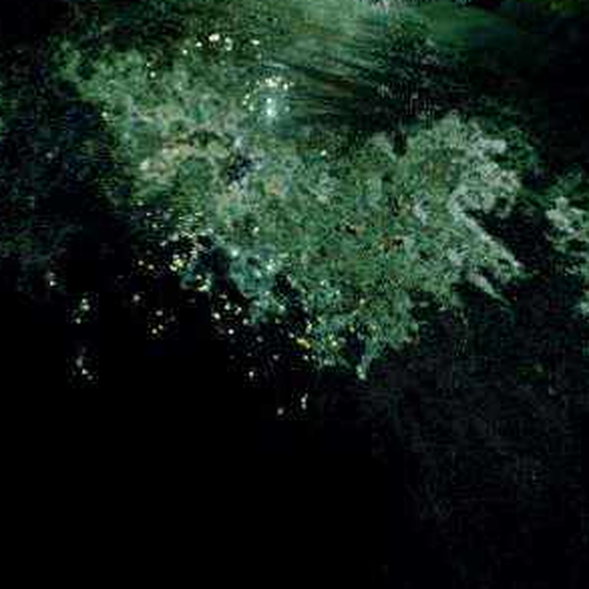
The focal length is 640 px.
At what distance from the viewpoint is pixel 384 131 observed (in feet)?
10.0

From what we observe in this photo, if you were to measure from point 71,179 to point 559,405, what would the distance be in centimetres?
126

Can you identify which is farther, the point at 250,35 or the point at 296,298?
the point at 250,35

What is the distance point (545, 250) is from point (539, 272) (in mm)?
213

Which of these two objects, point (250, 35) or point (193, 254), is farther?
point (250, 35)

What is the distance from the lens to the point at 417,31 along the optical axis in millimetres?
6391

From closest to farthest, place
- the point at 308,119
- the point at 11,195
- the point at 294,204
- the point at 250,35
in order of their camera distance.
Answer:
the point at 11,195
the point at 294,204
the point at 308,119
the point at 250,35

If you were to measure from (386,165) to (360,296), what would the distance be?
110 centimetres

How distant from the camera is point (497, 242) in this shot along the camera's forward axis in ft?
6.87

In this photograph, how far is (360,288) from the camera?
5.47 ft

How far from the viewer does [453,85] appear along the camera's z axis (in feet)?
13.7

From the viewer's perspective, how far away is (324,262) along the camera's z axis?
68.4 inches

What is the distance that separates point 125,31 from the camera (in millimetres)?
3101

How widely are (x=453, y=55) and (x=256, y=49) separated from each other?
198 cm

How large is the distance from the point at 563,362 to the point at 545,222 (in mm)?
941

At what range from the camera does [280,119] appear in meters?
2.86

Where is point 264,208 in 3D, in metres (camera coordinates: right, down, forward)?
(-0.08, -0.27, 1.98)

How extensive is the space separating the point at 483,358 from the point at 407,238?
548 mm

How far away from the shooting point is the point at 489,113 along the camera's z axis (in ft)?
11.5

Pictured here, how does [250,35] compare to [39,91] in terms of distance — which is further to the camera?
[250,35]

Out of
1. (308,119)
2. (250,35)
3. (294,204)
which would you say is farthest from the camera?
(250,35)

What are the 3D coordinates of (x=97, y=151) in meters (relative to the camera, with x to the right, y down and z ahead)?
(-0.49, -0.38, 1.76)

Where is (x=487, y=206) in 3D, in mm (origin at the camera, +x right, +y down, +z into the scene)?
(753, -350, 2401)
